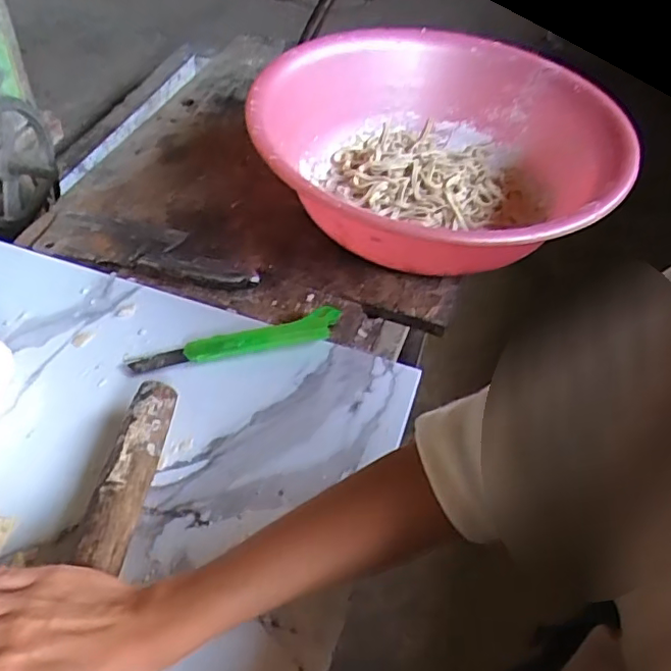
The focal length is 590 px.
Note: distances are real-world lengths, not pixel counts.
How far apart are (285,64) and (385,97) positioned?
16.2 centimetres

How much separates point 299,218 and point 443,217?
16.3 cm

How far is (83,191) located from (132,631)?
53.5cm

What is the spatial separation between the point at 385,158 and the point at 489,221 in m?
0.149

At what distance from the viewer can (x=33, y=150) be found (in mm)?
976

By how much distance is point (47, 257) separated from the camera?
612mm

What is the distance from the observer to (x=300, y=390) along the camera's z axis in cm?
52.2

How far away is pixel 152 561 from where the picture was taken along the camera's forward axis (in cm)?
42.2

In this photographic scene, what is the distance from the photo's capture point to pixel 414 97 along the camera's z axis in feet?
2.658

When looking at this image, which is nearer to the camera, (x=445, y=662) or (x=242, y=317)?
(x=242, y=317)

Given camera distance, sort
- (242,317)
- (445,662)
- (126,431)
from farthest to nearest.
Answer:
(445,662) → (242,317) → (126,431)

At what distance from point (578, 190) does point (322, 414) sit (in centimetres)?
44.2

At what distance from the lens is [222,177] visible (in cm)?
74.7

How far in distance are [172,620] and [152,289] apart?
0.342 metres

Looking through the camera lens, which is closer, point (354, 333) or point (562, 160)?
point (354, 333)

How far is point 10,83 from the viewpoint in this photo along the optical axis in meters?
1.017

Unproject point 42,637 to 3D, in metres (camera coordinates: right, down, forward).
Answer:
(-0.164, 0.169, 0.332)

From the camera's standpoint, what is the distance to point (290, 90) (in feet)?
2.332

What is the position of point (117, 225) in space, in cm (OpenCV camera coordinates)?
(-24.6, -12.4, 67.0)

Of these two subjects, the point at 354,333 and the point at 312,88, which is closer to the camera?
the point at 354,333

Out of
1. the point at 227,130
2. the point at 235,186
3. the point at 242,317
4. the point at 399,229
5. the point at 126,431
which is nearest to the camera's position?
the point at 126,431

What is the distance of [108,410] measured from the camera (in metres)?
0.497

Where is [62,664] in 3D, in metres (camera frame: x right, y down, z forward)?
(-0.150, 0.180, 0.325)
